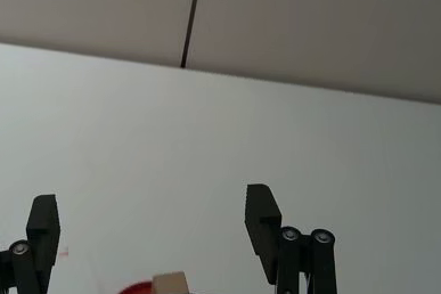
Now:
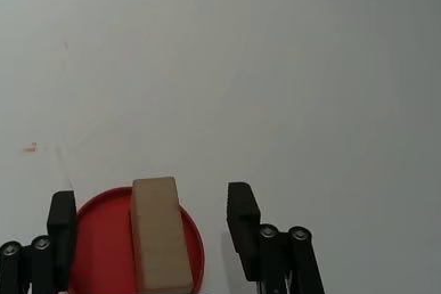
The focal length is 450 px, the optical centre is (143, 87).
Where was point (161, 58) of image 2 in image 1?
[163, 168]
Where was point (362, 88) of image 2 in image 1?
[327, 183]
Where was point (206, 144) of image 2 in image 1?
[205, 239]
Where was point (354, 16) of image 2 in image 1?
[316, 121]
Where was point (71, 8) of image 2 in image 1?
[87, 130]
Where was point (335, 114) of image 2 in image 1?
[307, 207]
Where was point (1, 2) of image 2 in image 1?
[30, 128]
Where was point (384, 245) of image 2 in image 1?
out of view
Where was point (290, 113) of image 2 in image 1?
hidden
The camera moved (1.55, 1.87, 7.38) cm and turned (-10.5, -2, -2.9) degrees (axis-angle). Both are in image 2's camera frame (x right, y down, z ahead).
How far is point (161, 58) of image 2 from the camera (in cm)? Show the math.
Match in image 1: (163, 168)
Lens distortion: small
Corrected for the turn = (163, 168) rotated by (10.5, 2, 2.9) degrees = (176, 86)
Disparity in y = 86 - 58 = 28 px
Pixels from centre = 86 - 87 = -1 px
Depth = (focal length · move down - pixels from centre · move ahead) / disparity = (450 · 1.87 - (-1) · 7.38) / 28 = (841.5 - (-7.38)) / 28 = 848.88 / 28 = 30.3 cm
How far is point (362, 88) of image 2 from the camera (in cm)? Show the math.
Match in image 1: (327, 183)
Lens distortion: small
Corrected for the turn = (327, 183) rotated by (10.5, 2, 2.9) degrees = (338, 109)
Disparity in x = 338 - 362 = -24 px
Pixels from centre = 338 - 143 = 195 px
Depth = (focal length · move right - pixels from centre · move ahead) / disparity = (450 · 1.55 - 195 · 7.38) / (-24) = (697.5 - 1439.1) / (-24) = -741.6 / (-24) = 30.9 cm
